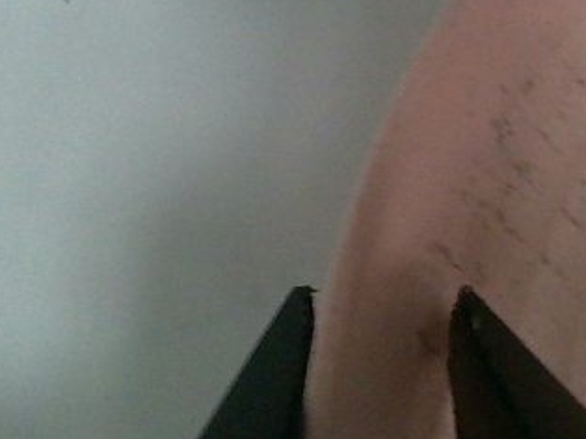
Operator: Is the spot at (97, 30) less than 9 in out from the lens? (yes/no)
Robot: Yes
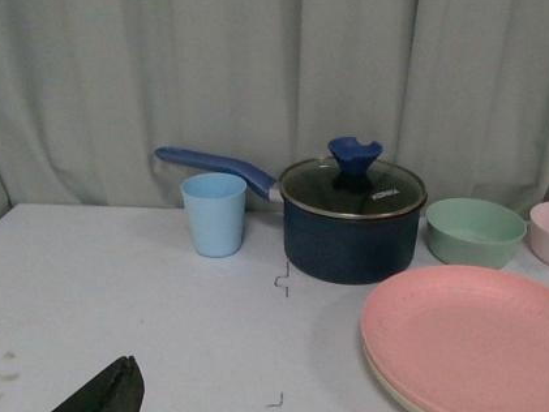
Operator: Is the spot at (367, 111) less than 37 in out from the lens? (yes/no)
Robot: Yes
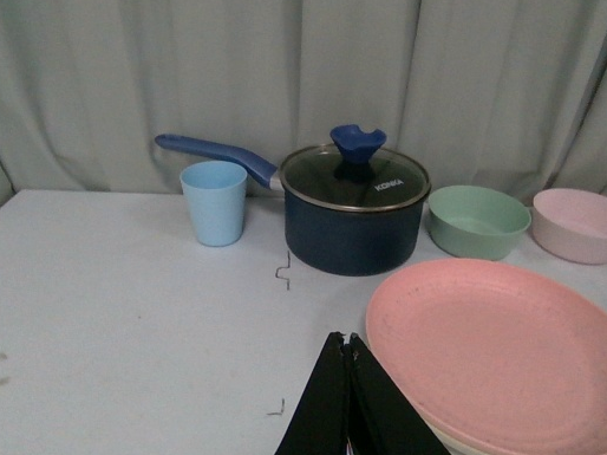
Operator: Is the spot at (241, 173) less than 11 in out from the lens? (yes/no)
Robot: No
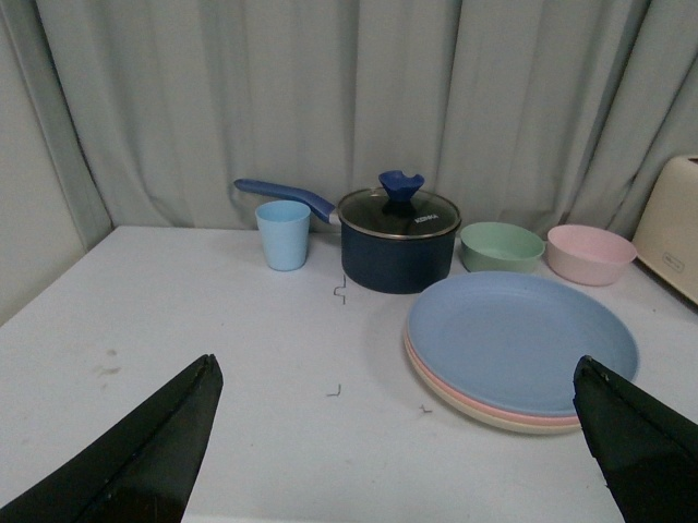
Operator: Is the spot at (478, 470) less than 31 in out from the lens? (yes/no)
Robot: Yes
